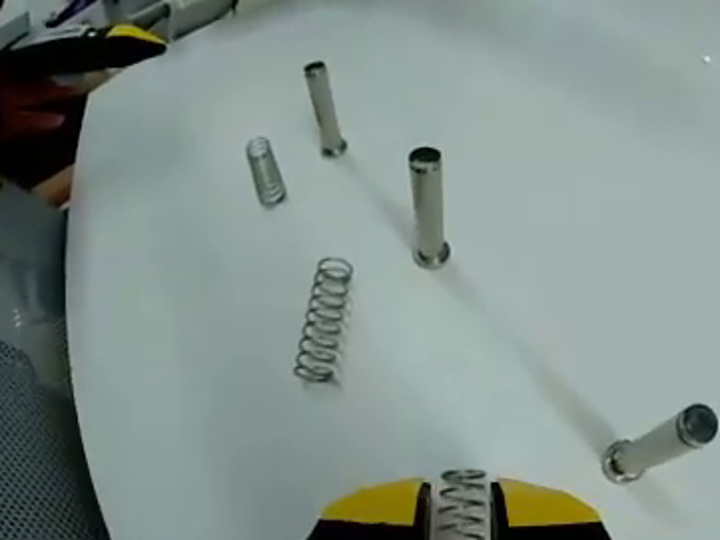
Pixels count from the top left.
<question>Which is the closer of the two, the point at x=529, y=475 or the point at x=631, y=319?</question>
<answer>the point at x=529, y=475</answer>
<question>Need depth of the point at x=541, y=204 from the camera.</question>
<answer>roughly 0.197 m</answer>
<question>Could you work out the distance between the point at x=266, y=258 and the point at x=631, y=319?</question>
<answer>roughly 0.172 m</answer>
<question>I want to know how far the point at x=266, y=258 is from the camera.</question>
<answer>roughly 0.208 m</answer>
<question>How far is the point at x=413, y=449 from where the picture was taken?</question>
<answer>roughly 0.141 m</answer>
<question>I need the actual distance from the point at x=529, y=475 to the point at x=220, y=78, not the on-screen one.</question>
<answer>roughly 0.389 m</answer>
